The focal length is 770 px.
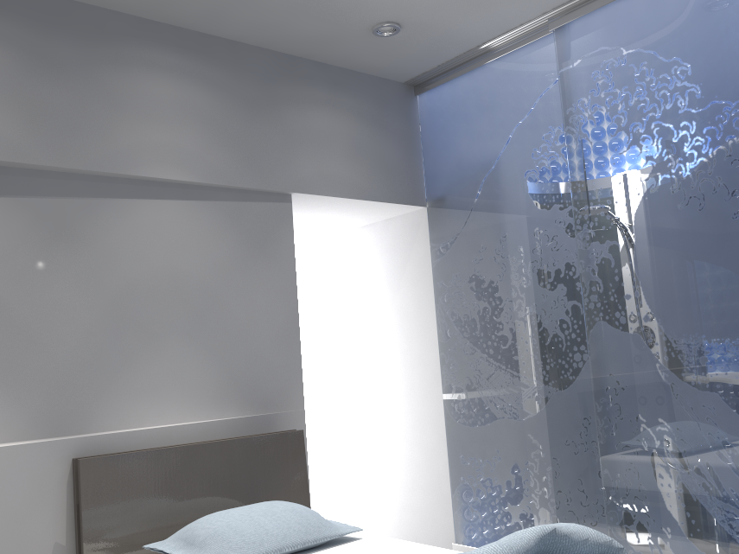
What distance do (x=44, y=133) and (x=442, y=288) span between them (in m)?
2.28

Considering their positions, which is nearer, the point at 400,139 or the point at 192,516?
the point at 192,516

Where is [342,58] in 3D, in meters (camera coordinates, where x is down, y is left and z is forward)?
(-1.18, 0.15, 4.14)

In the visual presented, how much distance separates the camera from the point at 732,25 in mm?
3118

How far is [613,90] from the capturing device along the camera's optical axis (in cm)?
354

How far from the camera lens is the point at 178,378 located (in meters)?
3.43

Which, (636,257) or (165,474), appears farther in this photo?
(636,257)

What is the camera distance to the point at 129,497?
2990 millimetres

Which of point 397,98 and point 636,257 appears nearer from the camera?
point 636,257

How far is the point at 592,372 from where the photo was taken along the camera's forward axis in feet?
11.8

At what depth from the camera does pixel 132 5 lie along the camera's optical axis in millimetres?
3369

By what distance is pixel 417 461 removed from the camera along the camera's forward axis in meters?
4.59

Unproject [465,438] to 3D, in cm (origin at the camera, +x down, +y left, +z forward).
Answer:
(89, -53, 426)

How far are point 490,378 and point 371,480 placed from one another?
50.0 inches

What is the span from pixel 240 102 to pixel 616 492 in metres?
2.56

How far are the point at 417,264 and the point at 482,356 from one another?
2.47 feet

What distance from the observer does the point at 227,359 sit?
141 inches

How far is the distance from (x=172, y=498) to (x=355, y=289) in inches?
88.7

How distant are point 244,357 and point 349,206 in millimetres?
1167

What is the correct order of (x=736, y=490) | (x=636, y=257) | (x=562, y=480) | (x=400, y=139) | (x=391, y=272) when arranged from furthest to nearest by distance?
(x=391, y=272)
(x=400, y=139)
(x=562, y=480)
(x=636, y=257)
(x=736, y=490)

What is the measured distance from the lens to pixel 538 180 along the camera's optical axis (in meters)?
3.90

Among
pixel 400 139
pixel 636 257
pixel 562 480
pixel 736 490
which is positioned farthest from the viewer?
pixel 400 139

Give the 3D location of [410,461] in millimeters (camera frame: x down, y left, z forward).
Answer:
(1116, -244, 4643)
